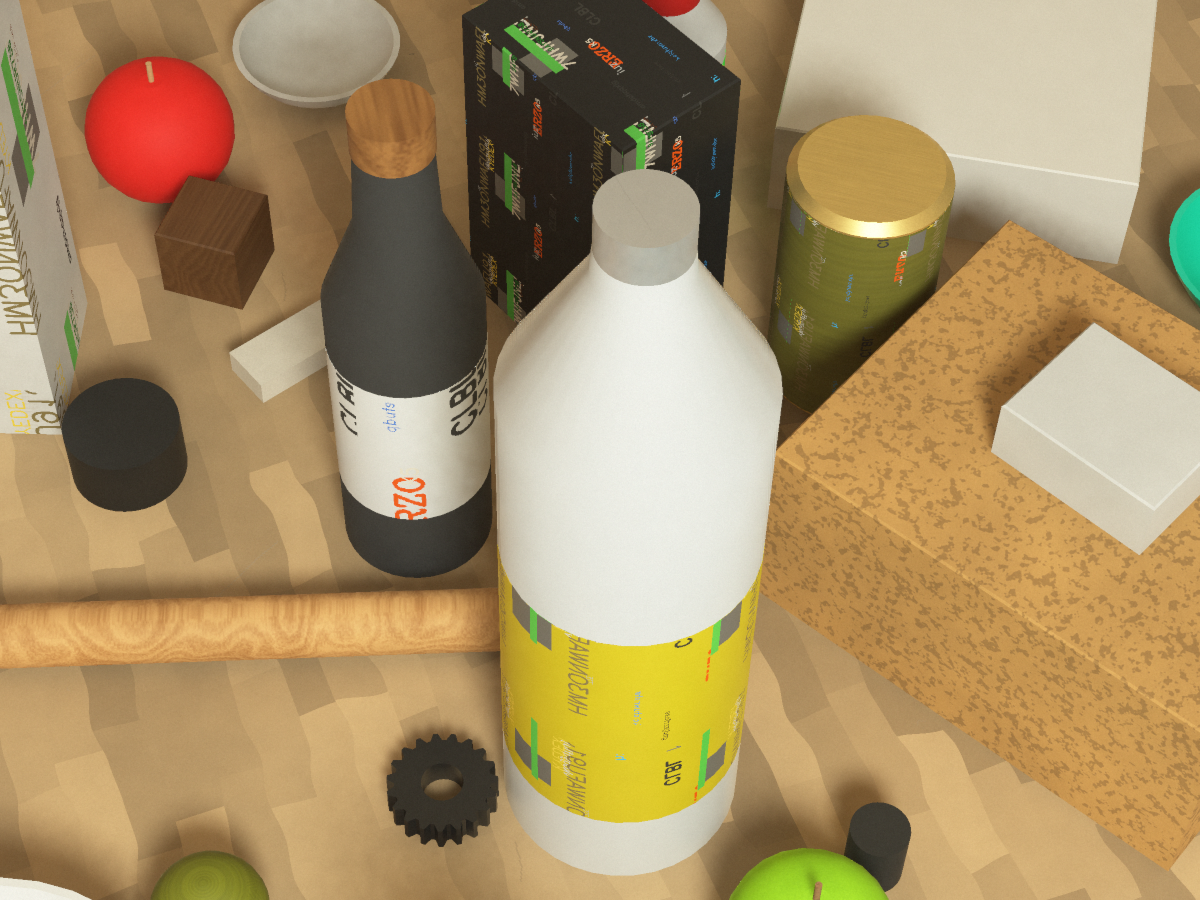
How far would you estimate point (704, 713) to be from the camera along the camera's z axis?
831 millimetres

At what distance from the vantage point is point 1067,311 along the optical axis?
95.5cm

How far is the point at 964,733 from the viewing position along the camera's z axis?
0.946m

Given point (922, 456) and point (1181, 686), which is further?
point (922, 456)

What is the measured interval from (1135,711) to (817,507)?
0.139 m

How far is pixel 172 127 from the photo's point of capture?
3.484ft

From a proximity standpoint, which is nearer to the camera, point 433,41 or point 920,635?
point 920,635

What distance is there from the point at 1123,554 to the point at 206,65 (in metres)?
0.513

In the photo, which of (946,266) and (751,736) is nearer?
(751,736)

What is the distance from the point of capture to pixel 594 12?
3.140ft

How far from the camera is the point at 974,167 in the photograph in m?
1.064

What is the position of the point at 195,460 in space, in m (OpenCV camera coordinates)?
(-0.167, 0.004, 1.019)

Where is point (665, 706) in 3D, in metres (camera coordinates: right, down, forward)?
(0.022, 0.085, 0.815)

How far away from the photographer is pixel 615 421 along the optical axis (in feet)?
2.334

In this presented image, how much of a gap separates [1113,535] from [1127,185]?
0.223 metres

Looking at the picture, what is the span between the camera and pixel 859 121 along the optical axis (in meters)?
0.974

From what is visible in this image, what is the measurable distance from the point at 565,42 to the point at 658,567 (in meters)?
0.277
